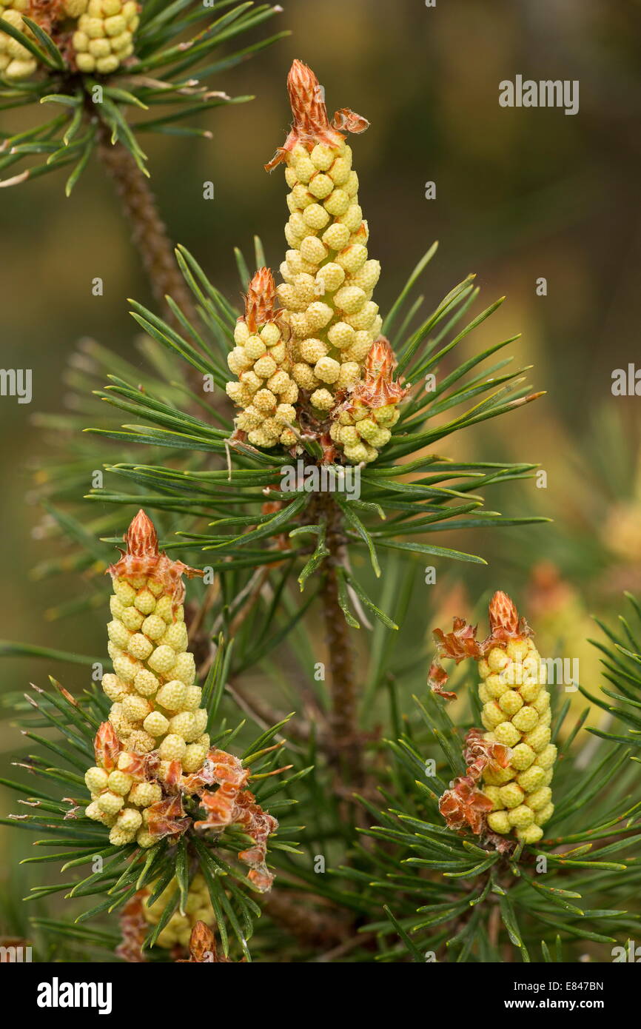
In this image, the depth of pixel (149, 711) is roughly 20 cm.
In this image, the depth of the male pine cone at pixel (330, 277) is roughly 21 cm.
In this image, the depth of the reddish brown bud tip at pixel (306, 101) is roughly 21 cm.
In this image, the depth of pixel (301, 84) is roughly 21 cm.
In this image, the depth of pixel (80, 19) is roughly 24 cm.
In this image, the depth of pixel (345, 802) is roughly 25 cm.
